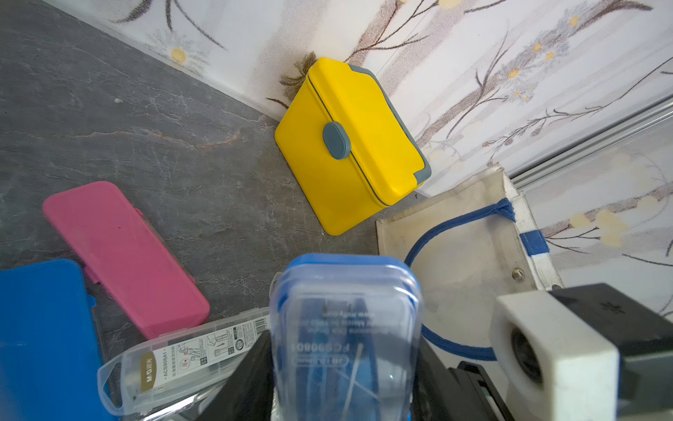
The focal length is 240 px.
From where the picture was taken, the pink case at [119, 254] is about 8.1 in away.
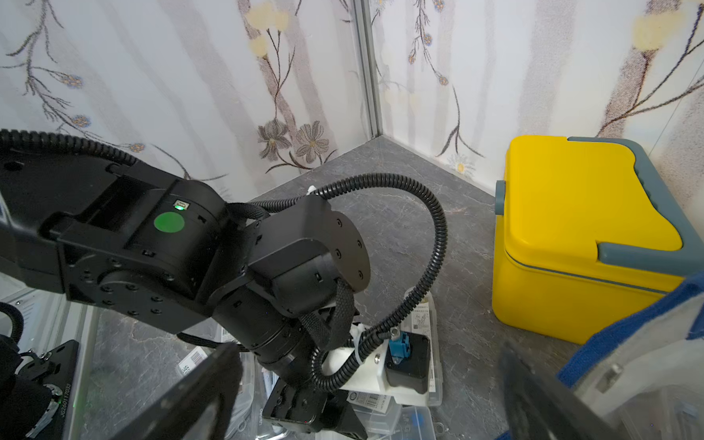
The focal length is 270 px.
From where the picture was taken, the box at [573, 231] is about 10.4 in away.
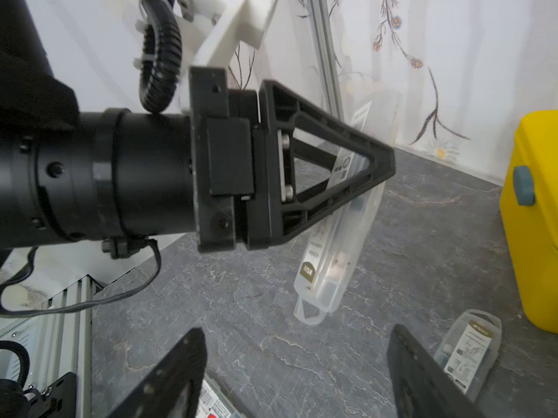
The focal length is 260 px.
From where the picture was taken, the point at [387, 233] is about 18.1 in away.
